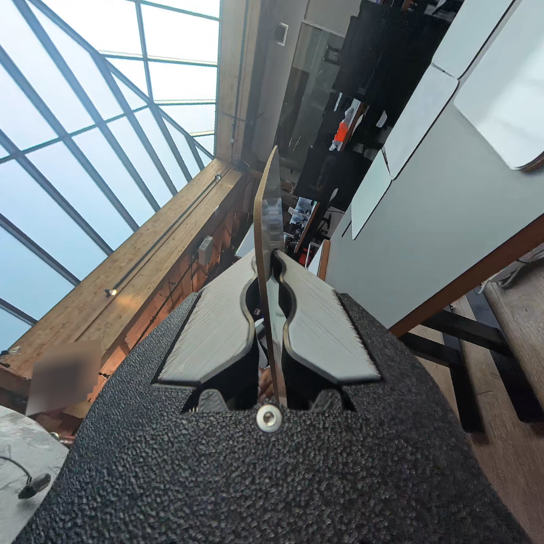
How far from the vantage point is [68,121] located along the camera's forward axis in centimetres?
405.7

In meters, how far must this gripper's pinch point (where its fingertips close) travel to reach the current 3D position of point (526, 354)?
1.174

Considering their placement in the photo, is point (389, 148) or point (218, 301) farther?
point (389, 148)

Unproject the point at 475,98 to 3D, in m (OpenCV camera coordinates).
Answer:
(0.349, -0.297, 0.390)

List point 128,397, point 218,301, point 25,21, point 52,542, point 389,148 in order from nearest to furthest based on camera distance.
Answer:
point 52,542 → point 128,397 → point 218,301 → point 389,148 → point 25,21

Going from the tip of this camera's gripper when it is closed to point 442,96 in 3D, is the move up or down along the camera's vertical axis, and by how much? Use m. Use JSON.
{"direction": "up", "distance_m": 0.398}

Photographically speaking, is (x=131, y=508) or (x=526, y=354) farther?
(x=526, y=354)

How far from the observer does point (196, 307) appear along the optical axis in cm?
8.8

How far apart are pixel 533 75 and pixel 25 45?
20.166 feet

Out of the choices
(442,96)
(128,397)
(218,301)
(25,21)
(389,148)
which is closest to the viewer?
(128,397)

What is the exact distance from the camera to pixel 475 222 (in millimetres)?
317

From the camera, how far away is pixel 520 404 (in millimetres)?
767

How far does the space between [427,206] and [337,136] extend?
177.2 centimetres

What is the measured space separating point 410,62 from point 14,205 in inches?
202.94

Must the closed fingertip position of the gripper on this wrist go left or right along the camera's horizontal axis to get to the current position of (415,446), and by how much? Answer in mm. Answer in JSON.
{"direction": "right", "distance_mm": 31}

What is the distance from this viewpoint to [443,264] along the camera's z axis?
1.139ft

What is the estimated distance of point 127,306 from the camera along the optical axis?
13.051 ft

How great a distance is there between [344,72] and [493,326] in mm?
1789

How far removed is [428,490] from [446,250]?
39.8 cm

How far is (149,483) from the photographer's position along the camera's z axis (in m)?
0.042

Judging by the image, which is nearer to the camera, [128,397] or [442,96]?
[128,397]

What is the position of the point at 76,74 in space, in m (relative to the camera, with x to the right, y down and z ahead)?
(-3.553, -3.583, 4.144)

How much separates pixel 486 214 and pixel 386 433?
379mm

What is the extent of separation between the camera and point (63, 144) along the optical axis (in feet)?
13.119

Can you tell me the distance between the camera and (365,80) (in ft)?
5.158

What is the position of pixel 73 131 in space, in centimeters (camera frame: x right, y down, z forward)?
(-358.5, -253.4, 412.8)

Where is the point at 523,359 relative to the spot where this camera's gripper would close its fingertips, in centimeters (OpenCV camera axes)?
(90.9, 33.0, 67.2)
